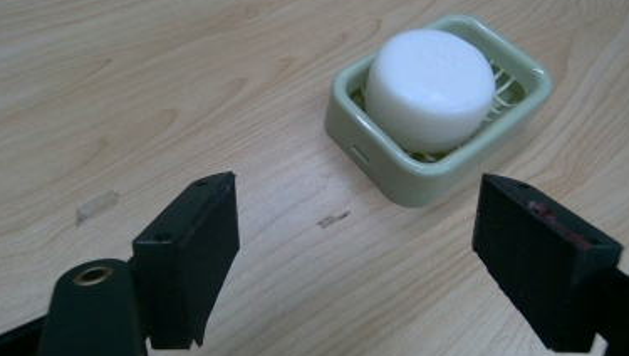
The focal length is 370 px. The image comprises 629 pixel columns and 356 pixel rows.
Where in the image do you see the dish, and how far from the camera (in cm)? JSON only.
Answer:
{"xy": [369, 146], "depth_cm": 19.3}

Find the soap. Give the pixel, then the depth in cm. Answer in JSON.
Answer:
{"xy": [428, 89], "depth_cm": 17.7}

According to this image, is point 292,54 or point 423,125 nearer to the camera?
point 423,125

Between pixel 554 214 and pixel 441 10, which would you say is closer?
pixel 554 214

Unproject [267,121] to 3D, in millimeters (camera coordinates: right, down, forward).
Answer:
(-29, -35, 227)

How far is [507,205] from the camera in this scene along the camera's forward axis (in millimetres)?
85

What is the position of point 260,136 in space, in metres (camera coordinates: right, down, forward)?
(-0.032, -0.025, 0.221)

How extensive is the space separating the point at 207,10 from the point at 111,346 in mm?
273

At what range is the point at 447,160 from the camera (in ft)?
0.589

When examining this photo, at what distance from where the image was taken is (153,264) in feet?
0.220

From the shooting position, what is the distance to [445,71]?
0.600ft

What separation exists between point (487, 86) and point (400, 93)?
46 mm

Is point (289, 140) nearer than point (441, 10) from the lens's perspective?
Yes

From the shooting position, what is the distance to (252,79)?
24.2 cm

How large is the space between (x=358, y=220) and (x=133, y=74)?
0.570 feet

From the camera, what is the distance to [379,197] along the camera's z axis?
0.205 metres

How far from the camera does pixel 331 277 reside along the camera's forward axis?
0.597 feet

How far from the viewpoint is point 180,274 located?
2.65 inches
